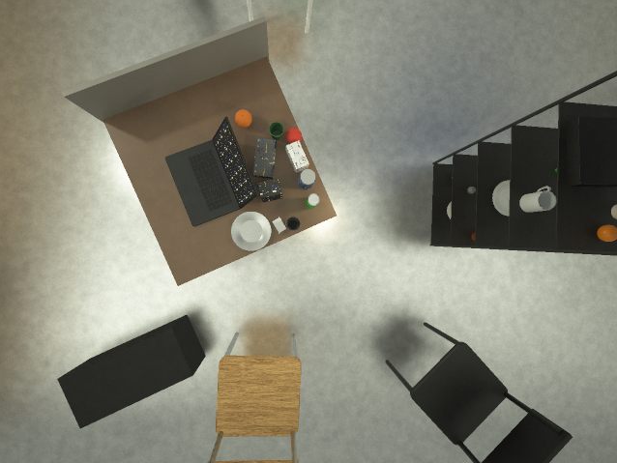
**Question:** What's the distance from my viewpoint to the laptop seen at (x=213, y=177)?
**Answer:** The camera sees the laptop seen at (x=213, y=177) at a depth of 1.43 metres.

**Question:** What's the distance from my viewpoint to the box seen at (x=297, y=156)?
**Answer:** The camera sees the box seen at (x=297, y=156) at a depth of 1.40 metres.

**Question:** What's the distance from my viewpoint to the plate seen at (x=250, y=231)?
**Answer:** The camera sees the plate seen at (x=250, y=231) at a depth of 1.45 metres.

